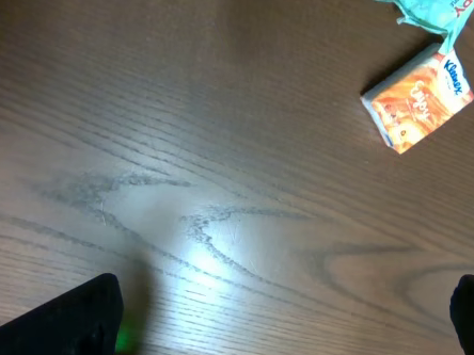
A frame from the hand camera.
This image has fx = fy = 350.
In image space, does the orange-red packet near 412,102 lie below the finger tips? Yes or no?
No.
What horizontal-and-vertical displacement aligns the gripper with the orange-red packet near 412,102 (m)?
right by 0.096; up by 0.004
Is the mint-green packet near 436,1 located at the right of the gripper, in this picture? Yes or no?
Yes.
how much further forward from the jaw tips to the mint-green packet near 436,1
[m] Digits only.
0.186
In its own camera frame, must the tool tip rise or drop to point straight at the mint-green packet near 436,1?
up
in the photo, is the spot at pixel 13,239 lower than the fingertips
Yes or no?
No.
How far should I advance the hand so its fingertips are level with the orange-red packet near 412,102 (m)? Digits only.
0.185
